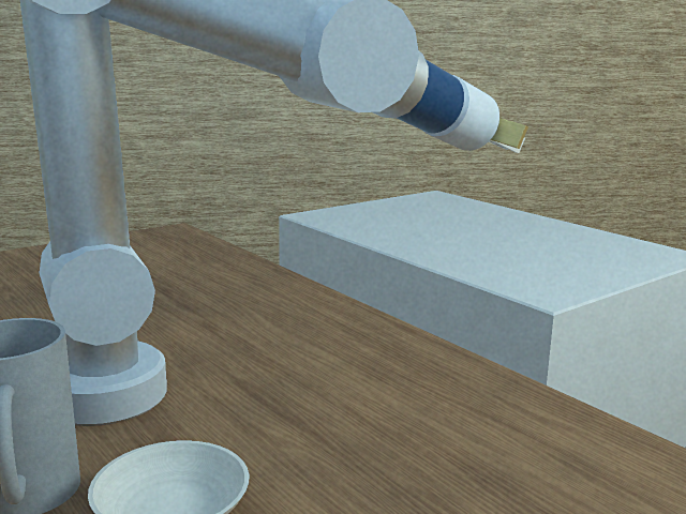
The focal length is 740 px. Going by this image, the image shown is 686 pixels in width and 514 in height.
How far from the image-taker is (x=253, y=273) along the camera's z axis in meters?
0.991

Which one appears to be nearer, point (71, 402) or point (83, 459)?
point (71, 402)

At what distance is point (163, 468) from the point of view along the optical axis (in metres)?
0.530

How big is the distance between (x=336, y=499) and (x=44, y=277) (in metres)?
0.297

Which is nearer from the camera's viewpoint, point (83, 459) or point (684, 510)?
point (684, 510)

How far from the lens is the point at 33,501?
1.610 feet

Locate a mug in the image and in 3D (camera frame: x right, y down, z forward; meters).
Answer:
(35, 418), at (-0.198, 0.104, 0.478)

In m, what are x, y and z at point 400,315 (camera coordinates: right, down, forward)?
(0.129, 0.131, 1.666)

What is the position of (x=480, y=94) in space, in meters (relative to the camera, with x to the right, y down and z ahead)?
(0.125, -0.147, 0.671)

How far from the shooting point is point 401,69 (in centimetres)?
53.9

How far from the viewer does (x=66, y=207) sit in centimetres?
57.1

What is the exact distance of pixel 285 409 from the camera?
0.637 m

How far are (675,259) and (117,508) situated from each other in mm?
1476

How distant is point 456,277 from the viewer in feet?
4.956

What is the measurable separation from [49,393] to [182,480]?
0.113m

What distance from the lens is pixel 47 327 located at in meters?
0.519

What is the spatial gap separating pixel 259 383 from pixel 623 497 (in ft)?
1.055

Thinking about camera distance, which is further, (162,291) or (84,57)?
(162,291)
